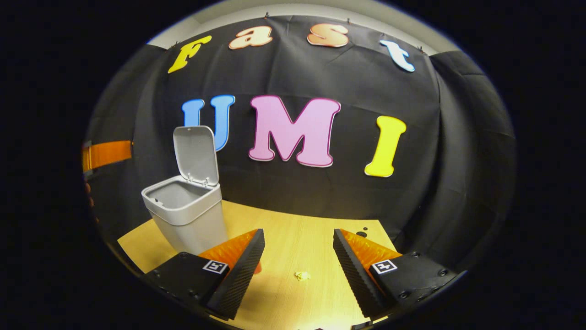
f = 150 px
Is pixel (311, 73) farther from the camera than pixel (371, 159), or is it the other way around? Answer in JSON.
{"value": "pixel (371, 159)"}
